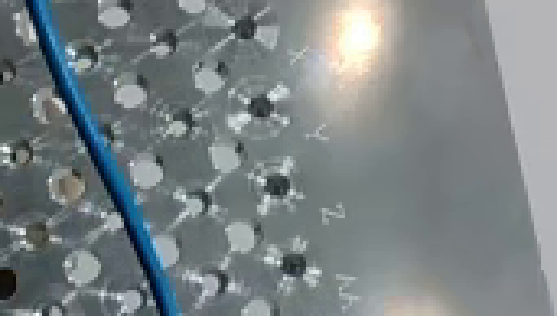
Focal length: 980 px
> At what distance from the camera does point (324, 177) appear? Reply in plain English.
In this image, the depth of point (324, 177) is roughly 245 millimeters.
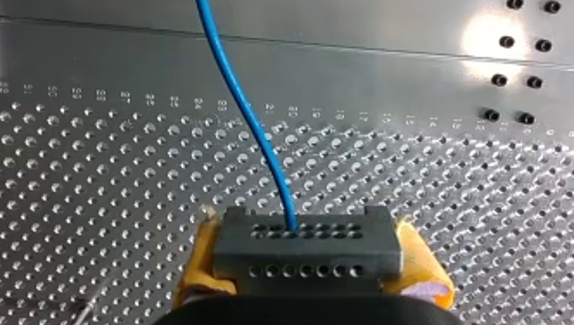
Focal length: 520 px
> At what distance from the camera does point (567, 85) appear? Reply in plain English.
In this image, the depth of point (567, 85) is roughly 429 millimeters.
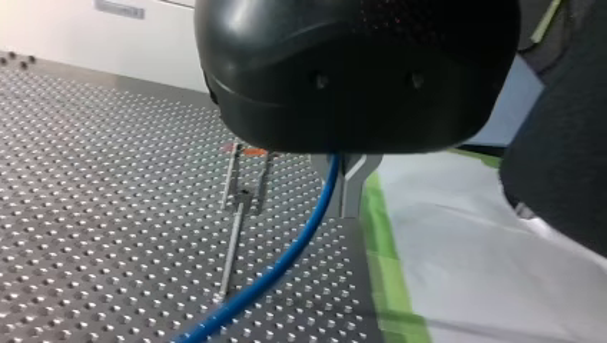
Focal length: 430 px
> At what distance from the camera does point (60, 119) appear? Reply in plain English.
In this image, the depth of point (60, 119) is roughly 587 millimeters.
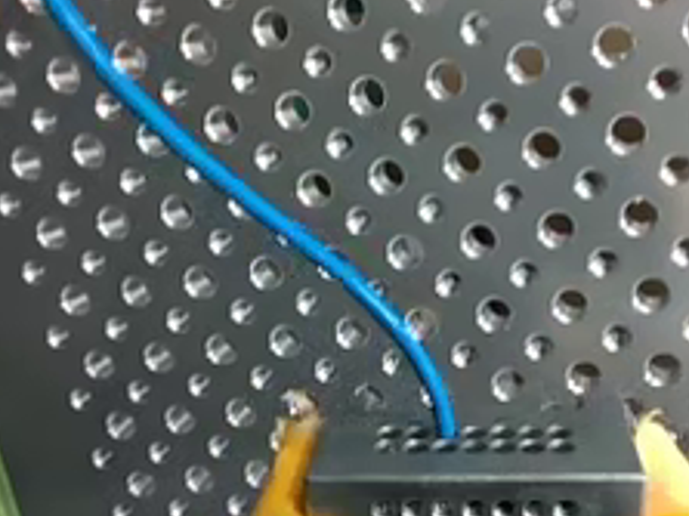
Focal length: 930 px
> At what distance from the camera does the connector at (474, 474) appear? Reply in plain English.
In this image, the depth of the connector at (474, 474) is roughly 104 millimeters.
